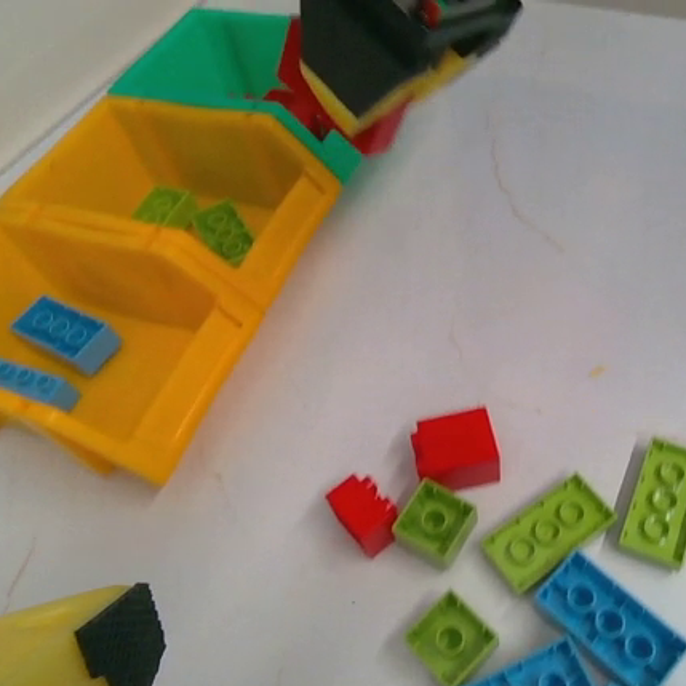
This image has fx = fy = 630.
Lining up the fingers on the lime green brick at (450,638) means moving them 0.00 m to the right and 0.16 m down.
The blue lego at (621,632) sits 0.21 m from the gripper's fingertips.
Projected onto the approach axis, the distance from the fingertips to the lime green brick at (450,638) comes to 0.14 m.
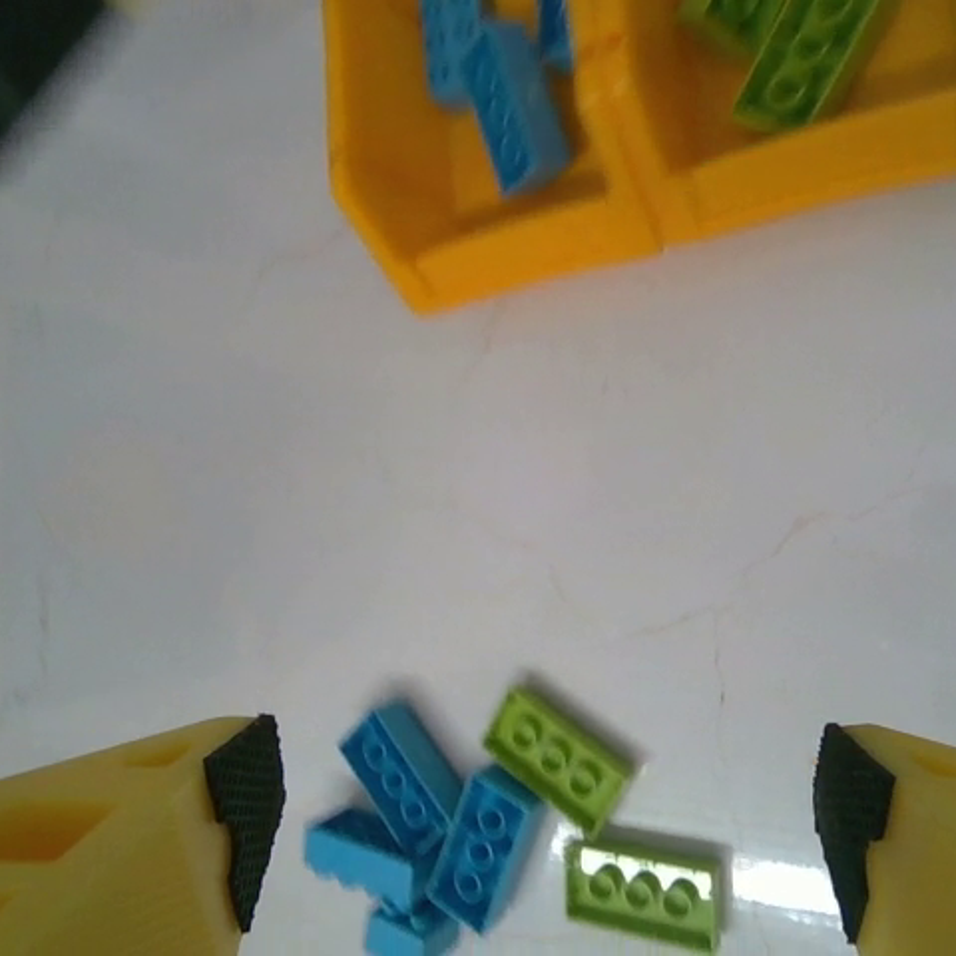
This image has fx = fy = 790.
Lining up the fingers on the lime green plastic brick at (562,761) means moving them 0.01 m to the right and 0.18 m down.
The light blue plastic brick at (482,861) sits 0.28 m from the gripper's fingertips.
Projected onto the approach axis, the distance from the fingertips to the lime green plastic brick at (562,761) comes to 0.17 m.
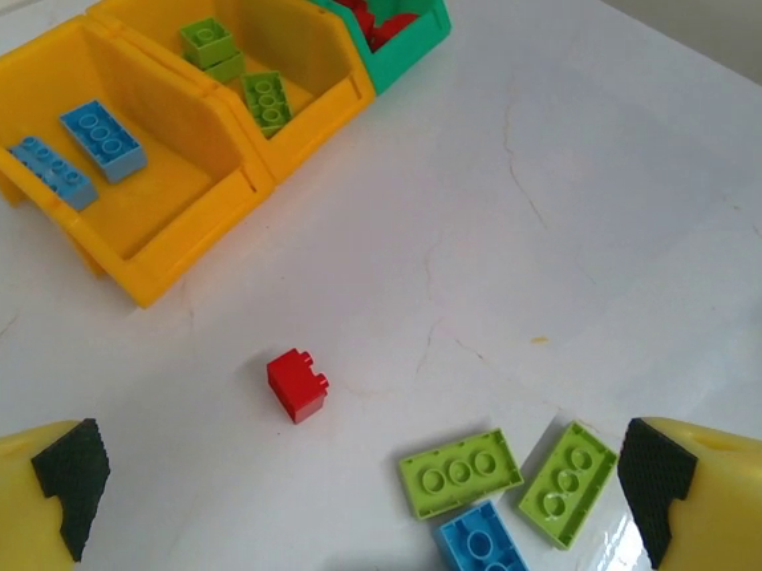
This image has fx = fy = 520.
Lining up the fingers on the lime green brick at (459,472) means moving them 0.06 m to the right and 0.17 m down.
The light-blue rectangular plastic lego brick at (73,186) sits 0.33 m from the gripper's fingertips.
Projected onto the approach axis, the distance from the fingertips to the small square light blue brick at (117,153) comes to 0.29 m.
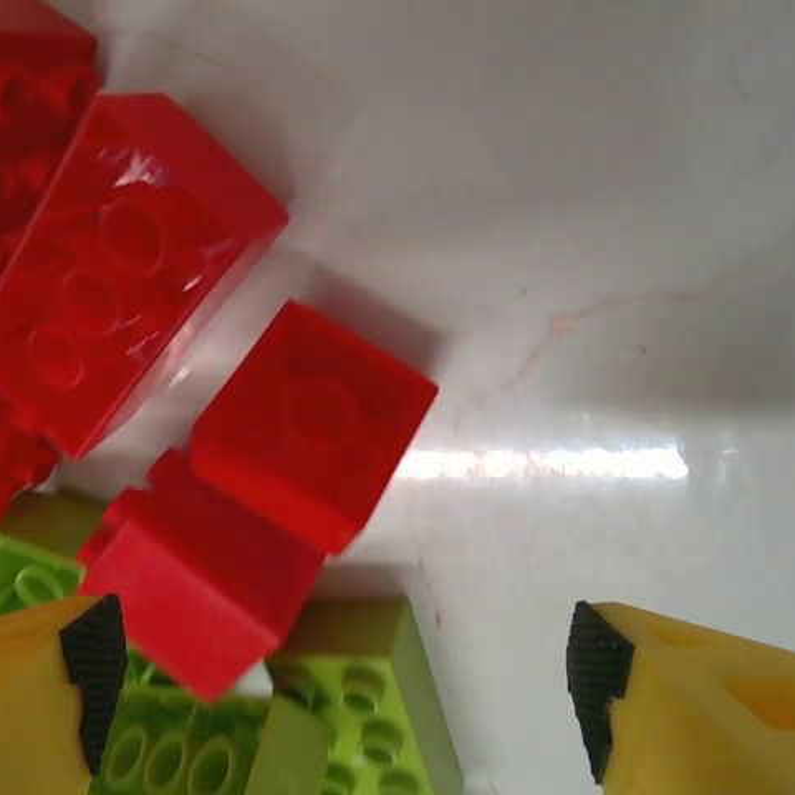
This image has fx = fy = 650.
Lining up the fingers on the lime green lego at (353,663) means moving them 0.00 m to the right and 0.04 m down.
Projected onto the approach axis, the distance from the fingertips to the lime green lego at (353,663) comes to 0.03 m.
